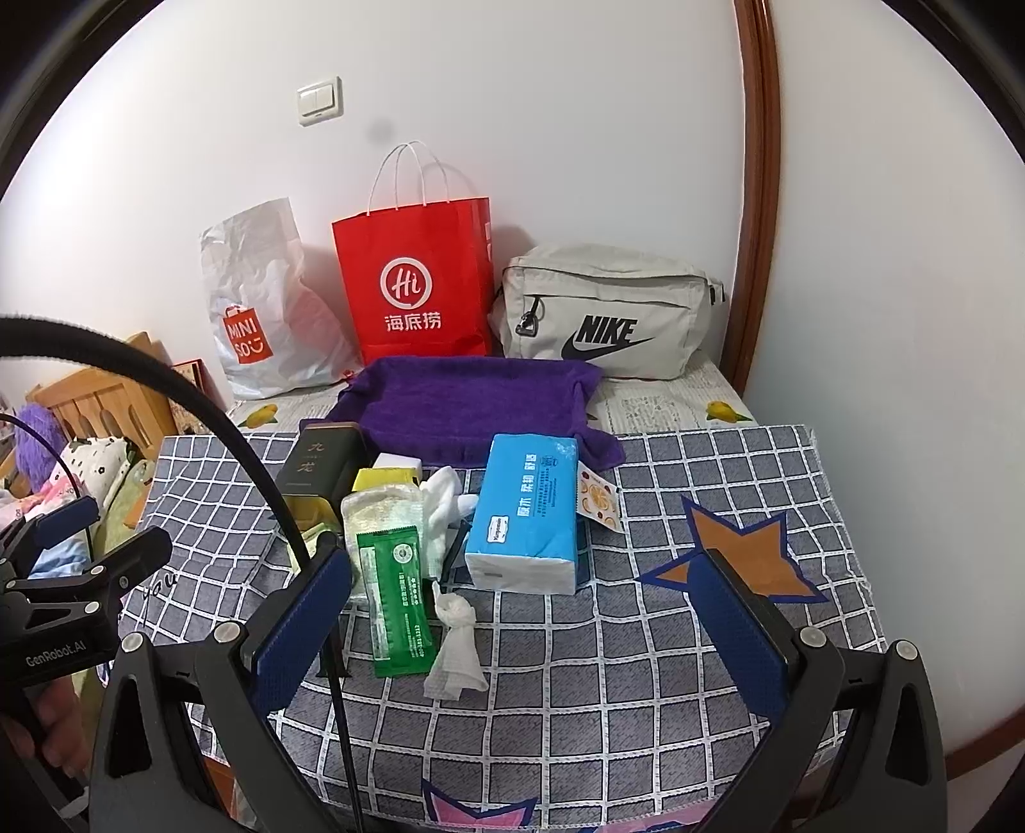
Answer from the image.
Q1. Which of the blue tissue pack or the grey Nike pouch survives longer if the picture is cropped downward from its top?
A1. The blue tissue pack.

Q2. Would the dark tea tin @ (319, 464) be cut away before the middle if you cropped the photo bit by bit from its left side?
A2. Yes.

Q3. To shift a zoomed-in viewing window from the green sachet @ (394, 608) over to the grey Nike pouch, would the window move right or left?
A3. Right.

Q4. If the green sachet @ (394, 608) were perfectly sharp in this shot, would any blur on the grey Nike pouch come from it being behind the focus or in front of the focus?
A4. Behind the focus.

